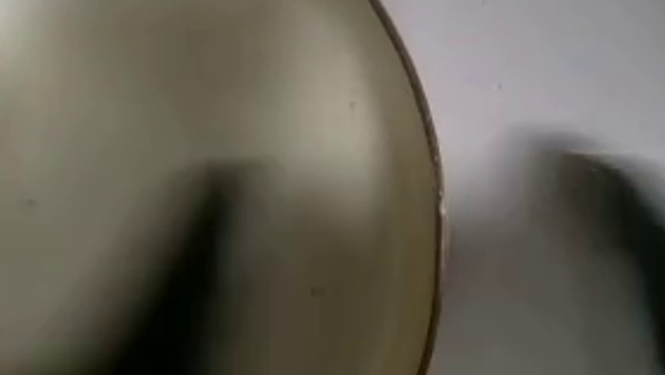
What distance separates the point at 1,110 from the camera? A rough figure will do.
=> About 16 centimetres
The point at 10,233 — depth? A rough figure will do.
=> About 16 centimetres
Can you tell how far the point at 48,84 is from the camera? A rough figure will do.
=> About 16 centimetres
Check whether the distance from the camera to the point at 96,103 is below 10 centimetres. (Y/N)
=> N
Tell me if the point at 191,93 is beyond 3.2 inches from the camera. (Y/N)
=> Y
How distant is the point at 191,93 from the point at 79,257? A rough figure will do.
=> About 4 centimetres
